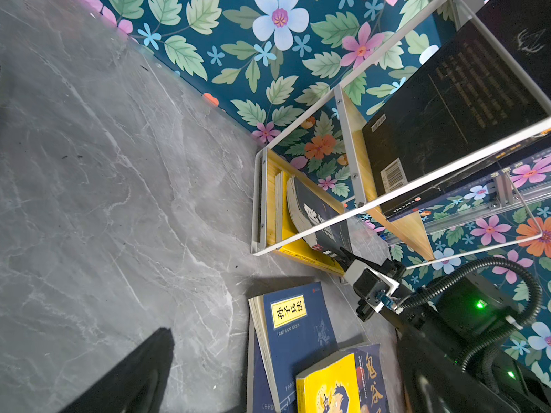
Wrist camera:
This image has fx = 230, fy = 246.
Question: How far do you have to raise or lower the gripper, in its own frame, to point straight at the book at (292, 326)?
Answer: 22.3cm down

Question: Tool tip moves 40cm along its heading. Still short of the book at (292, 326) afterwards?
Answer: No

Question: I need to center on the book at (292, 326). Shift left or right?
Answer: Right

